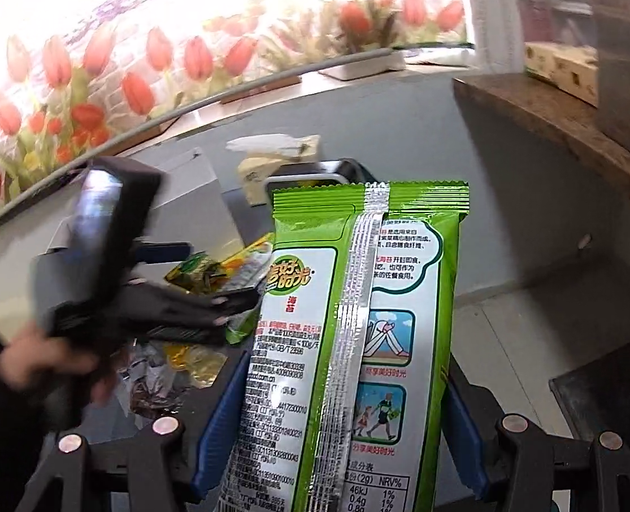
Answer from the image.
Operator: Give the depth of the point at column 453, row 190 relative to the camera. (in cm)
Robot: About 11.4 centimetres.
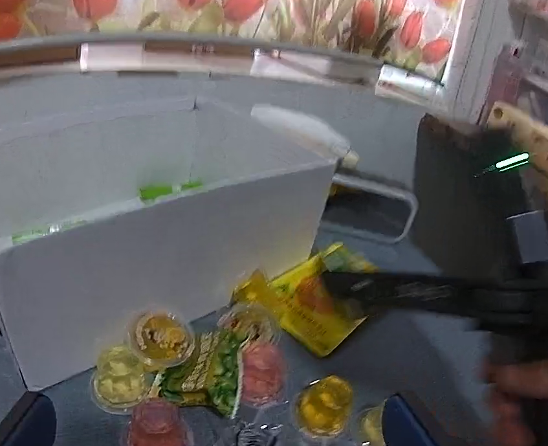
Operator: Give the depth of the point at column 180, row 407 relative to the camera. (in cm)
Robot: About 23.7 centimetres.
